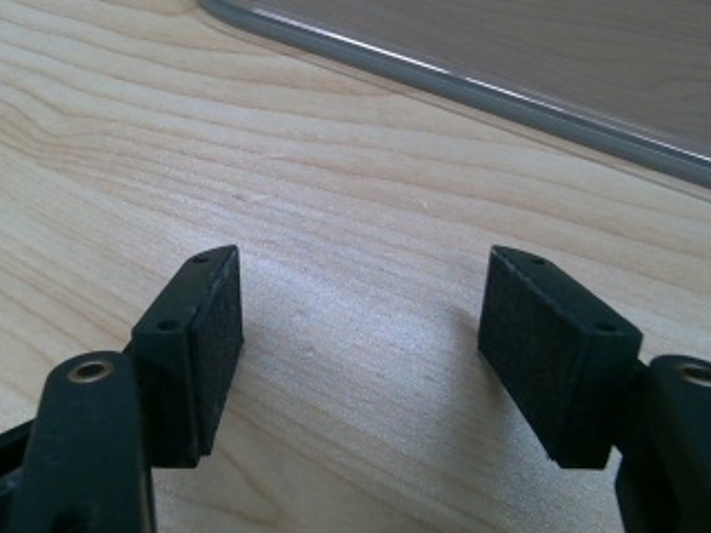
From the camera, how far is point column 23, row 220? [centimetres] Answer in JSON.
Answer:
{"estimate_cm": 12}
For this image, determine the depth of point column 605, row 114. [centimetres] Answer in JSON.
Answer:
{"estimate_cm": 14}
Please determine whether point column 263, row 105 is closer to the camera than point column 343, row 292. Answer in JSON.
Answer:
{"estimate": false}
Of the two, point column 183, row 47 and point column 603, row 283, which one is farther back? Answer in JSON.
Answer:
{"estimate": "point column 183, row 47"}
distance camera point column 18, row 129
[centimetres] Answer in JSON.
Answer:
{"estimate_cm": 13}
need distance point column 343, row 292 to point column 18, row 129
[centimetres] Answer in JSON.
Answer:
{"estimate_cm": 11}
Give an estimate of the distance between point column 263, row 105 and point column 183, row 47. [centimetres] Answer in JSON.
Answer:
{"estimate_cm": 4}
